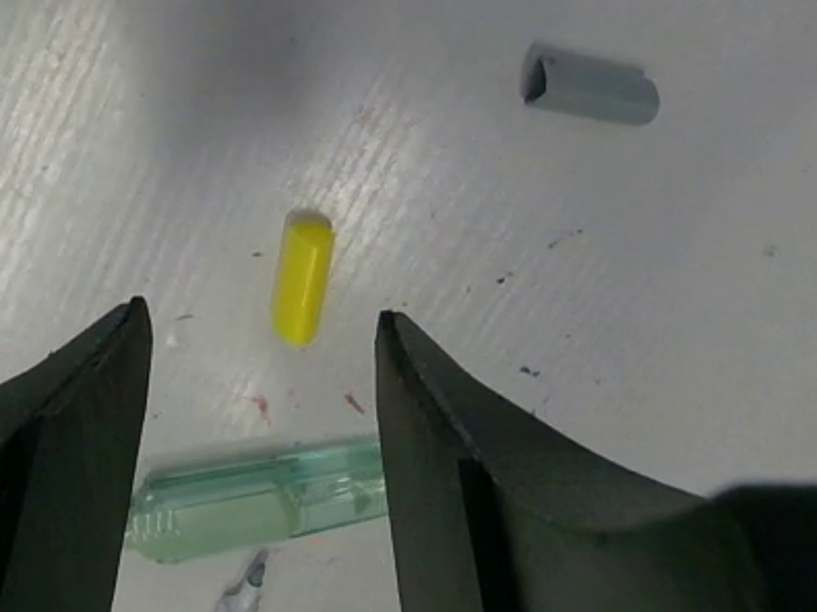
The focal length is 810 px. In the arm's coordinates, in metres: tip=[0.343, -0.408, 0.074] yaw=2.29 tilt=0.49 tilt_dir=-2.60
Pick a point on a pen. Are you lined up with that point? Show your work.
Pen: at (236, 610)
Going straight down, the gripper lands at: (252, 204)
Gap right in the image ≈ -0.007 m
Gap up in the image ≈ -0.146 m
Image right, in the arm's axes = (cos(yaw), sin(yaw)) = (cos(2.29), sin(2.29)) = (-0.659, 0.752)
Image up, in the arm's axes = (-sin(yaw), cos(yaw)) = (-0.752, -0.659)
Move = gap right × image right + gap up × image up = -0.007 × (-0.659, 0.752) + (-0.146) × (-0.752, -0.659) = (0.114, 0.091) m
New position = tip + move = (0.343, -0.408) + (0.114, 0.091) = (0.457, -0.317) m
Distance to move = √(0.114² + 0.091²) = 0.146 m
Lined up (within 0.02 m)? 0.146 ≥ 0.02, so no
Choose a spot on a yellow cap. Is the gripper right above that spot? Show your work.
Yellow cap: at (309, 234)
Going straight down, the gripper lands at: (252, 204)
Gap right in the image ≈ 0.015 m
Gap up in the image ≈ -0.008 m
Image right, in the arm's axes = (cos(yaw), sin(yaw)) = (cos(2.29), sin(2.29)) = (-0.659, 0.752)
Image up, in the arm's axes = (-sin(yaw), cos(yaw)) = (-0.752, -0.659)
Move = gap right × image right + gap up × image up = 0.015 × (-0.659, 0.752) + (-0.008) × (-0.752, -0.659) = (-0.004, 0.017) m
New position = tip + move = (0.343, -0.408) + (-0.004, 0.017) = (0.339, -0.391) m
Distance to move = √((-0.004)² + 0.017²) = 0.017 m
Lined up (within 0.02 m)? 0.017 < 0.02, so yes
